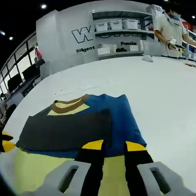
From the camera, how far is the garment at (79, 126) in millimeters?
About 175 mm

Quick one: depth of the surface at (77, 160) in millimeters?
About 64 mm

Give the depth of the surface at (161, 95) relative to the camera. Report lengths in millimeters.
About 202 mm

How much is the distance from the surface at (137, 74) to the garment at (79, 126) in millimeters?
About 335 mm

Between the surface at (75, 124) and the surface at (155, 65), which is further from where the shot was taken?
The surface at (155, 65)

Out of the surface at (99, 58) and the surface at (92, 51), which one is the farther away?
The surface at (92, 51)

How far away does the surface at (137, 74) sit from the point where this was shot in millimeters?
About 359 mm

